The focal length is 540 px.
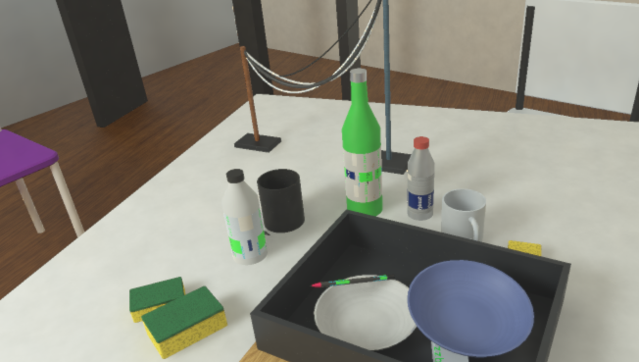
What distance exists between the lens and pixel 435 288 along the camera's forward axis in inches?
32.04

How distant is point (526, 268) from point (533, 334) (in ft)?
0.35

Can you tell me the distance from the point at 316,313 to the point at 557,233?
50.4cm

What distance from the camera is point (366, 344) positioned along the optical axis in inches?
31.67

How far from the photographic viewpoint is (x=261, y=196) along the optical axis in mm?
1069

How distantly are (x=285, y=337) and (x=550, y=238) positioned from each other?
1.793 feet

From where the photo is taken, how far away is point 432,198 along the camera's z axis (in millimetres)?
1072

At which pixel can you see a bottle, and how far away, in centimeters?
(362, 151), 103.2 centimeters

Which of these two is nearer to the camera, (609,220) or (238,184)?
(238,184)

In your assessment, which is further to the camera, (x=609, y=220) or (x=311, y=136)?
(x=311, y=136)

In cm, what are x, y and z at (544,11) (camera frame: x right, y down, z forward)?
(72.9, -55.0, 172.3)

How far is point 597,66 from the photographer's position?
1.69m

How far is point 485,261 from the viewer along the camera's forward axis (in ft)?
2.91

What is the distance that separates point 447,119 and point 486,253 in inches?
27.24

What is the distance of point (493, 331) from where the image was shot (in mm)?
757

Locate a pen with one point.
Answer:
(354, 281)

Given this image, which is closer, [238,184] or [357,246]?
[238,184]

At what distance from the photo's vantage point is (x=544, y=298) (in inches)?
33.72

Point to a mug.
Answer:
(464,219)

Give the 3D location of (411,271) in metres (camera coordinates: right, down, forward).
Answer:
(0.163, 0.160, 0.947)
